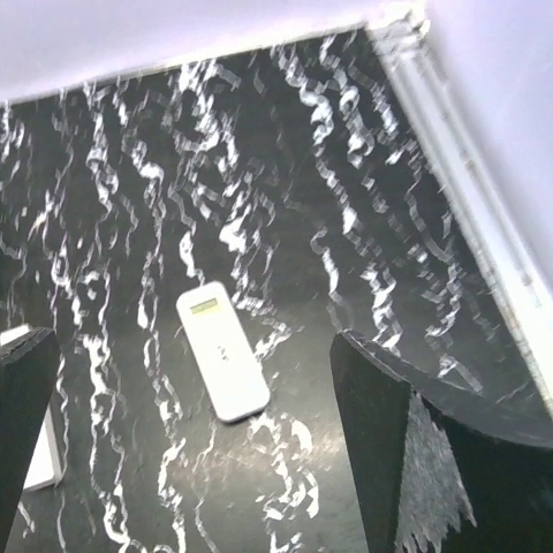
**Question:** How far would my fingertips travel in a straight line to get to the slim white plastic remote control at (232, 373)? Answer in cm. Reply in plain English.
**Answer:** Distance from the fingertips to the slim white plastic remote control at (232, 373): 31.4 centimetres.

